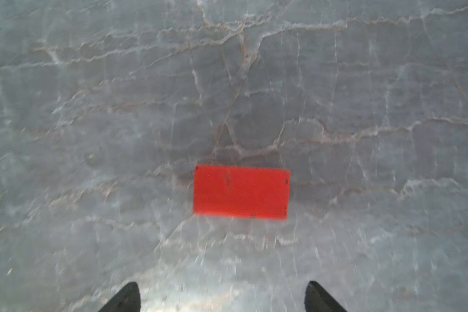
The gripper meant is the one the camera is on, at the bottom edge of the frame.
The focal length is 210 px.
Q: what correction lines the end effector up with the red block? horizontal and vertical
A: right by 0.4 inches; up by 0.9 inches
Q: Along the gripper's pointing direction, how far is the fingertip plane from the red block?
A: ~2.1 inches
